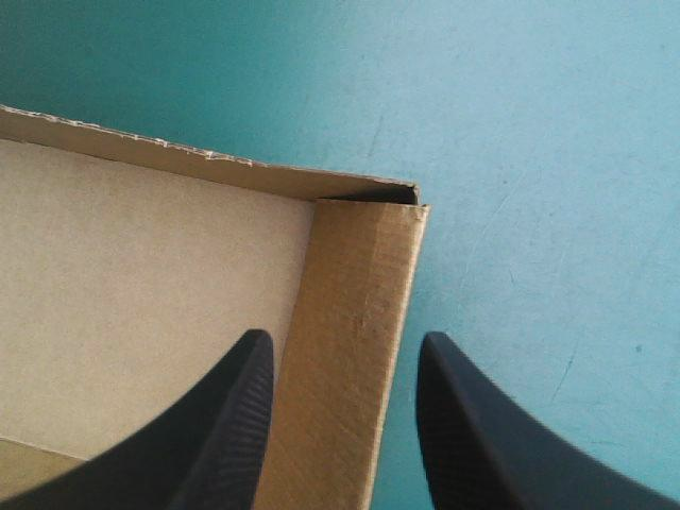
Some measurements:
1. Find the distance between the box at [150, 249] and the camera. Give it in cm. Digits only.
29.7
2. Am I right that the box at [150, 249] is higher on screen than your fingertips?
yes
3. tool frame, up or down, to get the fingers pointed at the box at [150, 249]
down
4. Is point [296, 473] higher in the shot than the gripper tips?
no
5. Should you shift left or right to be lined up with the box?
left
